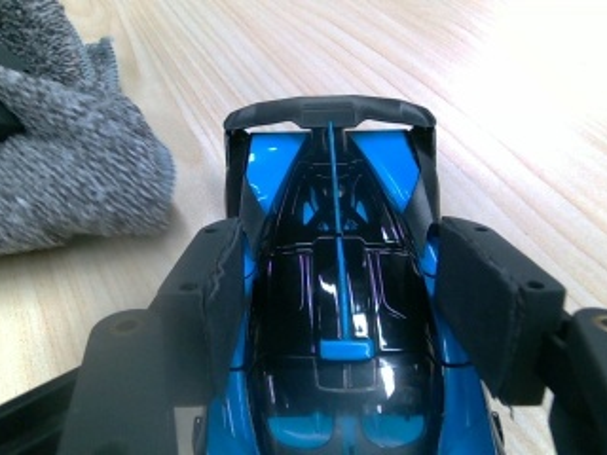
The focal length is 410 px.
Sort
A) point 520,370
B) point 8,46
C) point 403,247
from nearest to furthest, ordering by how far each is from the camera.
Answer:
1. point 520,370
2. point 403,247
3. point 8,46

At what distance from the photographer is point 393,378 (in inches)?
3.12

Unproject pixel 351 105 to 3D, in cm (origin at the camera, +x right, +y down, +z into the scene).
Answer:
(1.5, -3.7, 12.6)

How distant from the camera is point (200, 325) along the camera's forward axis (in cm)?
6.7

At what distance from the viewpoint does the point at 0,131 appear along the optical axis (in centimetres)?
13.0

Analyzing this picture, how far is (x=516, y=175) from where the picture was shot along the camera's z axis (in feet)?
0.53

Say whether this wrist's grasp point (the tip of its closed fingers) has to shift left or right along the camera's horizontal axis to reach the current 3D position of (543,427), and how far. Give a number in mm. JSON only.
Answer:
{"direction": "right", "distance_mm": 51}

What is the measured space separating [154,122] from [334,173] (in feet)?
0.36

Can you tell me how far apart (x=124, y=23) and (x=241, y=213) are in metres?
0.20

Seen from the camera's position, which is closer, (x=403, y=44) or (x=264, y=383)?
(x=264, y=383)

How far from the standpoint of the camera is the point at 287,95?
19.4 cm

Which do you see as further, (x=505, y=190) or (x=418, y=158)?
(x=505, y=190)

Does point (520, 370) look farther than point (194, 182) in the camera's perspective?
No

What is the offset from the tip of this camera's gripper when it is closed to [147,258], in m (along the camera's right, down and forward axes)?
(-0.063, 0.002, 0.030)

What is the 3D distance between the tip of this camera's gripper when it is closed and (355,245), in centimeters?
1.8

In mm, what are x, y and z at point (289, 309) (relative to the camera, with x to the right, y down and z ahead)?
(-3, 18, 87)

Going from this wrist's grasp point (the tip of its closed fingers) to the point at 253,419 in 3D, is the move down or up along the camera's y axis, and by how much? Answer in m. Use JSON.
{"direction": "down", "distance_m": 0.028}

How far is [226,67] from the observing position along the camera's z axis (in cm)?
21.0

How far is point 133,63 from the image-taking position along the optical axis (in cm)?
21.4

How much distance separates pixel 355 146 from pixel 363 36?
136mm

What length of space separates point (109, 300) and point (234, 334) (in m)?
0.07

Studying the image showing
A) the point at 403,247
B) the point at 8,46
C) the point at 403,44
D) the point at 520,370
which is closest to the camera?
the point at 520,370

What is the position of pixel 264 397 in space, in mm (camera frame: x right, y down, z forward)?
(-8, 34, 81)

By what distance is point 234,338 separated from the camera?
8.4 centimetres

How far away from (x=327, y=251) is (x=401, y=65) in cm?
15.0

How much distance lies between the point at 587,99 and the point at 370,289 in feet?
0.56

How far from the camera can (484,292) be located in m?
0.07
